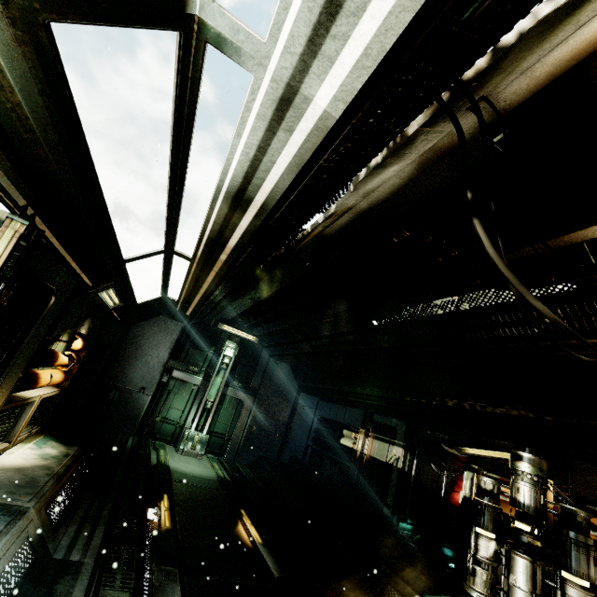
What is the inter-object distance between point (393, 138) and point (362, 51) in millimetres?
797

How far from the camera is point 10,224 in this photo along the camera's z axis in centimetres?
229

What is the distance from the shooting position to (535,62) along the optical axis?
1.80m

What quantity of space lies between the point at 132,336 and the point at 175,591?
847 cm

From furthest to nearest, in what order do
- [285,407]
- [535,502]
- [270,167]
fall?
[285,407], [535,502], [270,167]

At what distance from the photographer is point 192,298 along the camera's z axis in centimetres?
723

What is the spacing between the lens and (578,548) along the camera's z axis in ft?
11.5

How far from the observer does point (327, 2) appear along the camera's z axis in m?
1.33

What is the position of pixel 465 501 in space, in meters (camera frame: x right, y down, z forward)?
(3.46, 4.21, 6.20)

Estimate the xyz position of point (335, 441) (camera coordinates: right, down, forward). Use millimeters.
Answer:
(1344, 5224, 10891)

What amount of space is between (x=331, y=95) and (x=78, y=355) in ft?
23.7

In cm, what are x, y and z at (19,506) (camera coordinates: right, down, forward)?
(-323, 240, 345)

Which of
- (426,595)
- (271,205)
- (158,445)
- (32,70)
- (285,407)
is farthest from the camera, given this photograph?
(285,407)

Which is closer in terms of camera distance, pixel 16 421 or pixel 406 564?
pixel 16 421

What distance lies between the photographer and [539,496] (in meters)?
4.09

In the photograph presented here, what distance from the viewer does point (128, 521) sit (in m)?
4.74

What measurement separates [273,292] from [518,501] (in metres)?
5.54

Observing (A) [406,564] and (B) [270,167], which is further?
(A) [406,564]

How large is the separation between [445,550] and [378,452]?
8.34 ft

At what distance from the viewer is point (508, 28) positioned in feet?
4.76

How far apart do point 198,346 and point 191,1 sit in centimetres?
1093

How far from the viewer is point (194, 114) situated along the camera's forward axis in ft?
6.97

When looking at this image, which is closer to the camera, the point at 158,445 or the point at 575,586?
the point at 575,586
